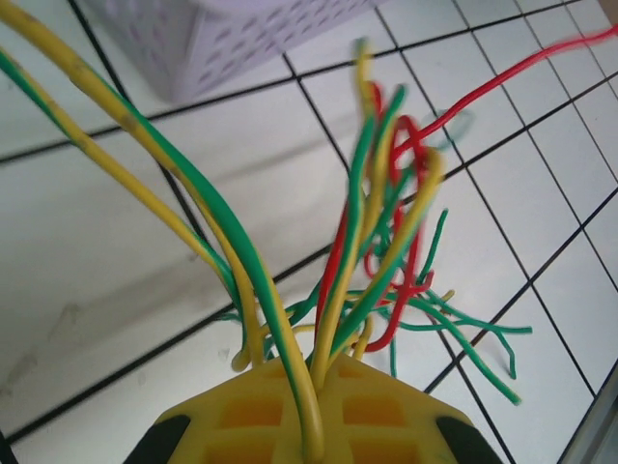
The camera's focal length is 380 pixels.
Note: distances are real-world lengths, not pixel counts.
### If I drew a straight line from the point at [517, 406] to the point at [500, 188], how long would it be?
15.6 centimetres

### Give me the depth of the point at [101, 216].
16.7 centimetres

### Please report the distance between the lens and the point at [355, 22].
27.1 centimetres

### From where this photo was taken, how far away is the point at [517, 406]?
24.6 centimetres

